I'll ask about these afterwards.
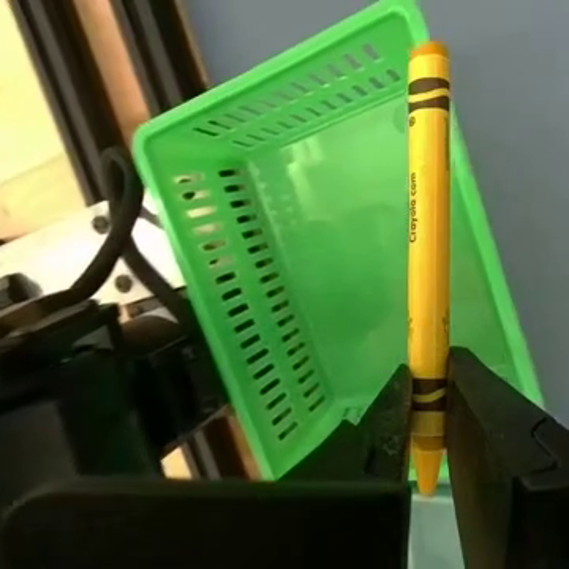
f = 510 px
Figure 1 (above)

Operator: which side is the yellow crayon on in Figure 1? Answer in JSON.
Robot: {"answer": "right"}
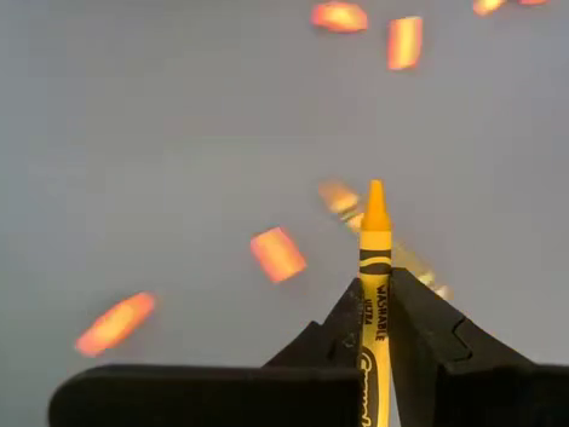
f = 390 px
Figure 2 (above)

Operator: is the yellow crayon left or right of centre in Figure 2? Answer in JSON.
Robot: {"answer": "right"}
